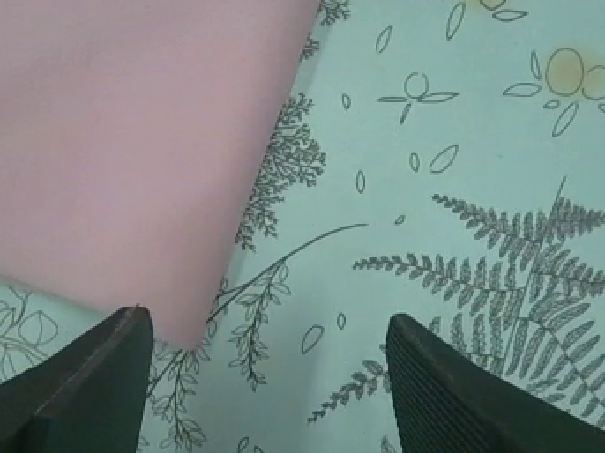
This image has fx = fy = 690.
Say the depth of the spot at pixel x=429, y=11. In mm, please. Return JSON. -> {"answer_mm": 186}
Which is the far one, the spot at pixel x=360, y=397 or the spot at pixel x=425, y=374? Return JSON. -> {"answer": "spot at pixel x=360, y=397"}
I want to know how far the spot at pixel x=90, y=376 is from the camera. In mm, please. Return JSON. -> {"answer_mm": 102}
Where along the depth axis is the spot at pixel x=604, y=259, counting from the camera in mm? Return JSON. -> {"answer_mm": 194}
